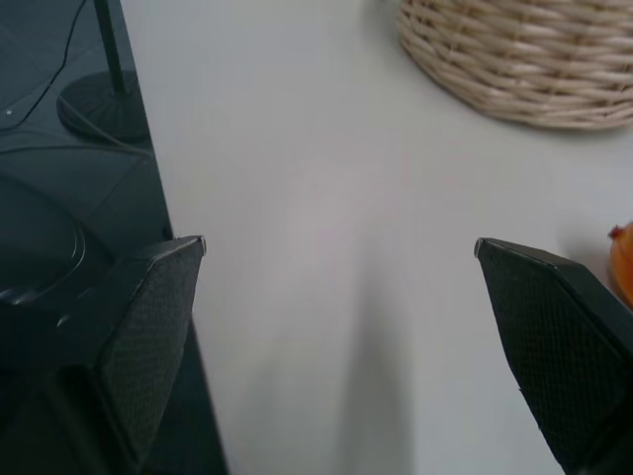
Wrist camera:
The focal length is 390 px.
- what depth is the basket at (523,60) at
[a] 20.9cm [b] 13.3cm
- a
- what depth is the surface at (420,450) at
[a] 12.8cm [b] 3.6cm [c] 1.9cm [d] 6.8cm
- a
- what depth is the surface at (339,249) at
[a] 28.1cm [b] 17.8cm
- b
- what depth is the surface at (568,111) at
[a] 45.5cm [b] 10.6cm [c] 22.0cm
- c
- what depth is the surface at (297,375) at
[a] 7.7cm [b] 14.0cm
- b
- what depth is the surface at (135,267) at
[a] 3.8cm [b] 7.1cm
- b
